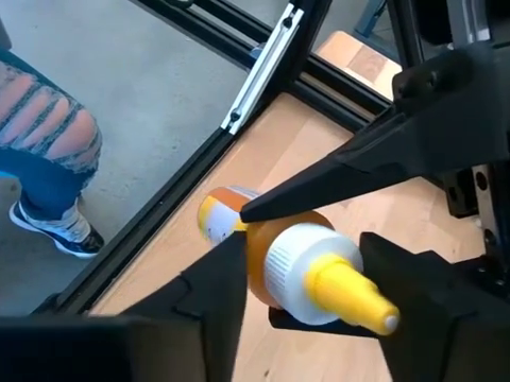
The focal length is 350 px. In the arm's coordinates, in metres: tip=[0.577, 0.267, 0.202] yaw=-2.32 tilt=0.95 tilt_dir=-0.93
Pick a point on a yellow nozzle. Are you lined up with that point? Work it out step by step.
Yellow nozzle: at (349, 292)
Where the gripper would land if it went straight down: (308, 248)
Offset right in the image ≈ 0.005 m
Offset up in the image ≈ -0.019 m
Image right, in the arm's axes = (cos(yaw), sin(yaw)) = (cos(-2.32), sin(-2.32)) = (-0.681, -0.732)
Image up, in the arm's axes = (-sin(yaw), cos(yaw)) = (0.732, -0.681)
Move = offset right × image right + offset up × image up = 0.005 × (-0.681, -0.732) + (-0.019) × (0.732, -0.681) = (-0.017, 0.009) m
Goal = tip + move = (0.577, 0.267) + (-0.017, 0.009) = (0.560, 0.276) m
Distance to move = √((-0.017)² + 0.009²) = 0.019 m
Lined up (within 0.02 m)? 0.019 < 0.02, so yes
